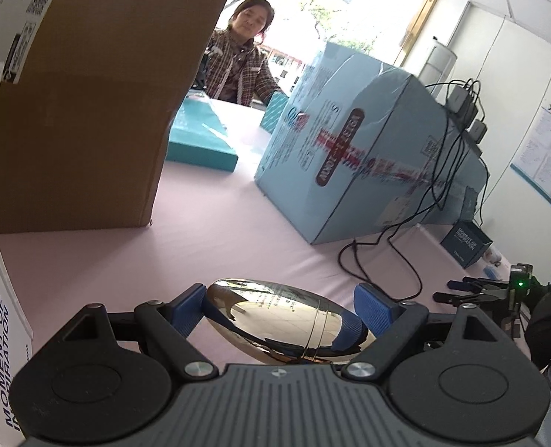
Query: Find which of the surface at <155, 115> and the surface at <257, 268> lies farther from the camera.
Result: the surface at <257, 268>
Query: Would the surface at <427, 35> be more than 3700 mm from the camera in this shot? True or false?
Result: false
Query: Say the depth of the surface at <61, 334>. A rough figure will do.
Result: approx. 66 mm
